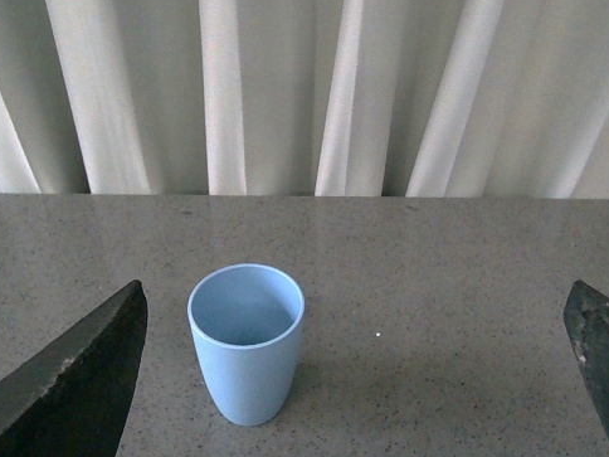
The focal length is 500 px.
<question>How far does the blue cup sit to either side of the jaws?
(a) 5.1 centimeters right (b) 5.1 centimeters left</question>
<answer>(b)</answer>
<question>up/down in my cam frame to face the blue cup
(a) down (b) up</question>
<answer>(a)</answer>
